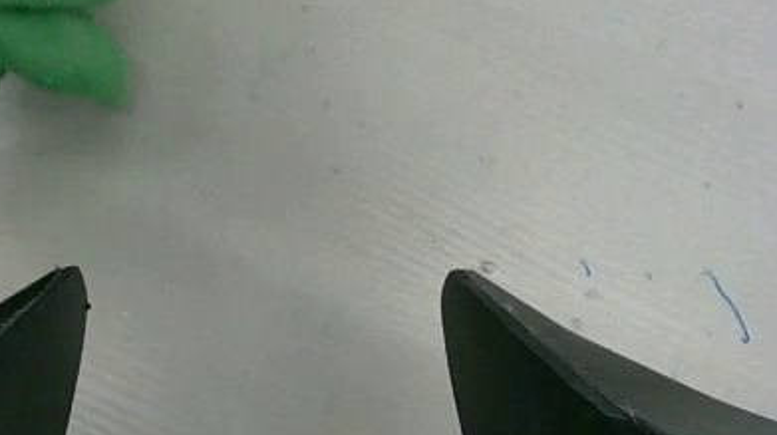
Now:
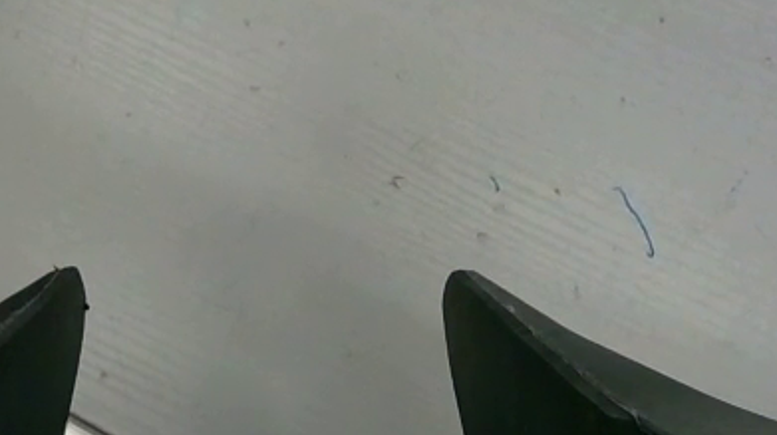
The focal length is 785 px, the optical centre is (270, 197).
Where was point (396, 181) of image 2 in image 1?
[485, 266]
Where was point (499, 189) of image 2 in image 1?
[590, 274]
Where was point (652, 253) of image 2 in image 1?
[747, 339]
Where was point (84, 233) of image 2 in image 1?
[158, 320]
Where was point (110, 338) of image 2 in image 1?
[189, 433]
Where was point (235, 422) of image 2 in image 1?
out of view
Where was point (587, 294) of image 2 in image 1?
[684, 382]
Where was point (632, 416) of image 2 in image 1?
on the gripper
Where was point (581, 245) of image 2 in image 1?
[675, 331]
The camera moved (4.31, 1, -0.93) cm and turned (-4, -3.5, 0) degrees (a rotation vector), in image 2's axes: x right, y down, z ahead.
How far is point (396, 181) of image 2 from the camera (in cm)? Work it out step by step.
Match in image 1: (485, 266)
Lens distortion: small
With the camera's turn undone = (485, 266) rotated by (4, 3.5, 0) degrees = (537, 212)
Shift in x = 537 - 396 = 141 px
Pixels from centre = 537 - 270 = 267 px
Depth = (focal length × move right - pixels from centre × move ahead) / shift = (785 × 4.31 - 267 × (-0.93)) / 141 = (3383.35 - (-248.31)) / 141 = 3631.66 / 141 = 25.8 cm
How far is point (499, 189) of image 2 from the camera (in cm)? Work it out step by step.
Match in image 1: (590, 274)
Lens distortion: small
With the camera's turn undone = (590, 274) rotated by (4, 3.5, 0) degrees = (646, 220)
Shift in x = 646 - 499 = 147 px
Pixels from centre = 646 - 270 = 376 px
Depth = (focal length × move right - pixels from centre × move ahead) / shift = (785 × 4.31 - 376 × (-0.93)) / 147 = (3383.35 - (-349.68)) / 147 = 3733.03 / 147 = 25.4 cm
